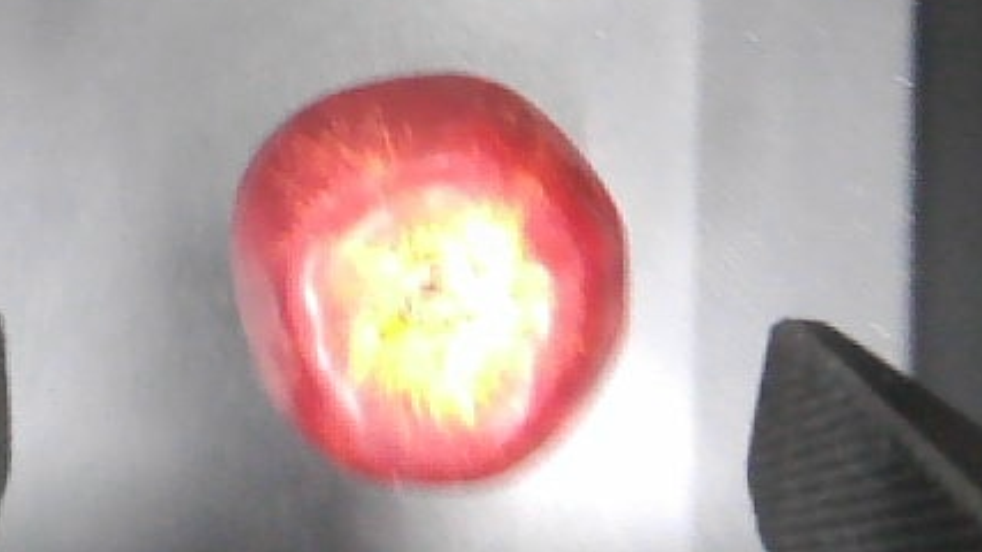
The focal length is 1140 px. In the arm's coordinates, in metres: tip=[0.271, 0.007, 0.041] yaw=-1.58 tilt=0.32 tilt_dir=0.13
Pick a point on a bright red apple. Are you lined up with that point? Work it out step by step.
Bright red apple: at (431, 265)
Where the gripper would land: (407, 284)
Offset right in the image ~ 0.004 m
Offset up in the image ~ 0.003 m
Image right, in the arm's axes = (cos(yaw), sin(yaw)) = (cos(-1.58), sin(-1.58)) = (-0.009, -1.000)
Image up, in the arm's axes = (-sin(yaw), cos(yaw)) = (1.000, -0.009)
Move = offset right * image right + offset up * image up = 0.004 * (-0.009, -1.000) + 0.003 * (1.000, -0.009) = (0.003, -0.004) m
Target = tip + move = (0.271, 0.007) + (0.003, -0.004) = (0.274, 0.003) m
Length of the move = sqrt(0.003**2 + (-0.004)**2) = 0.005 m
Lined up (within 0.02 m)? 0.005 < 0.02, so yes
